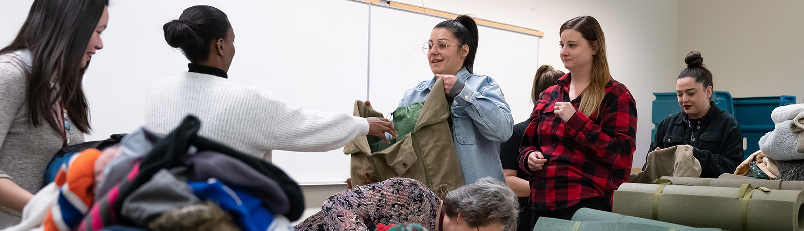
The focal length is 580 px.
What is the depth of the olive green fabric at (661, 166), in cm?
278.7
